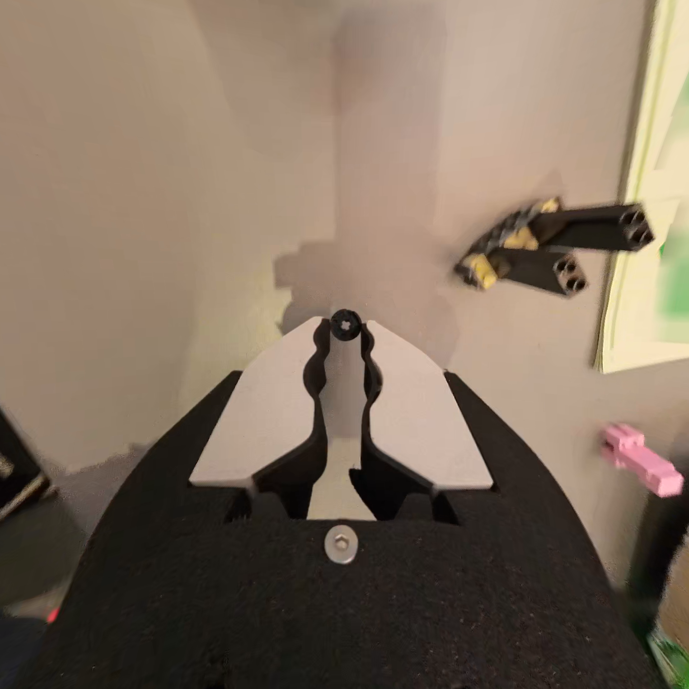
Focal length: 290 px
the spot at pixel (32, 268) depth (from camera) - 5.8 in.
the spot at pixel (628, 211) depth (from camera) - 3.7 in.
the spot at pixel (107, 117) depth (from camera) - 5.0 in.
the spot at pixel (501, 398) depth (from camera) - 7.5 in.
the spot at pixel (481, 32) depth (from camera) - 4.9 in.
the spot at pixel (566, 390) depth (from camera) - 7.6 in.
